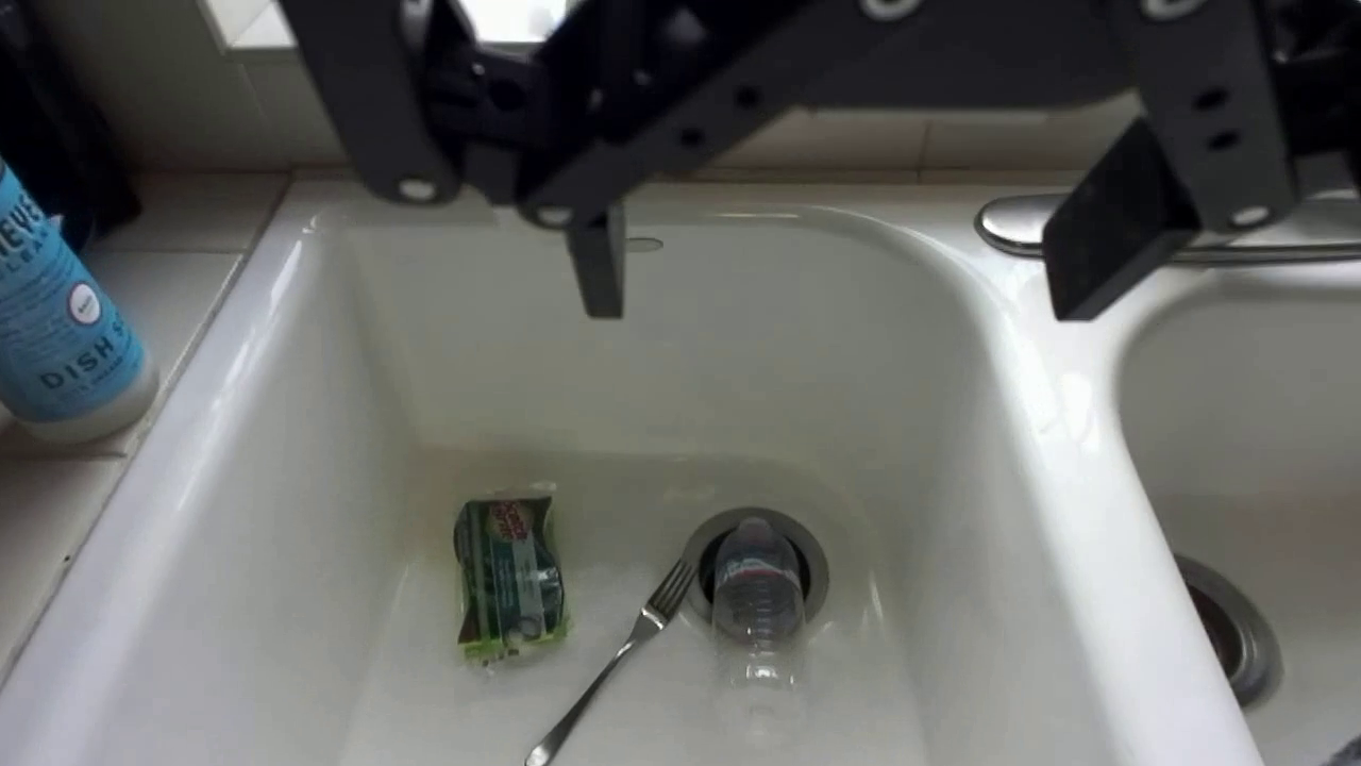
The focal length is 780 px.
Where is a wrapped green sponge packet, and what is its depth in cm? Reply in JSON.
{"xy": [510, 576], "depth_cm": 39.4}
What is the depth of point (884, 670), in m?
0.373
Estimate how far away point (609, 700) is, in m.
0.365
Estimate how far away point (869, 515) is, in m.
0.427
